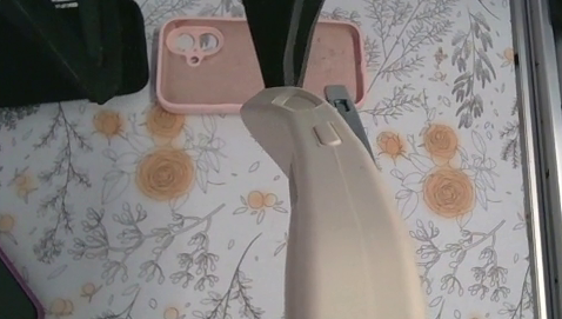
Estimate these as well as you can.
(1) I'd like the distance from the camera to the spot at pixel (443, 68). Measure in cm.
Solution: 40.0 centimetres.
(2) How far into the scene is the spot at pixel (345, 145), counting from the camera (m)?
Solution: 0.085 metres.
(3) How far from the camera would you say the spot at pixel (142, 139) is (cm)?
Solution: 37.6 centimetres.
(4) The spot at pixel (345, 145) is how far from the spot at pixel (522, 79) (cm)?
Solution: 36.9 centimetres.
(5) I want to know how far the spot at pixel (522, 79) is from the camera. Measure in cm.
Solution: 39.7 centimetres.
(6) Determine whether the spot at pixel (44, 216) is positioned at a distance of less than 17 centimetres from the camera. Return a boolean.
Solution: False
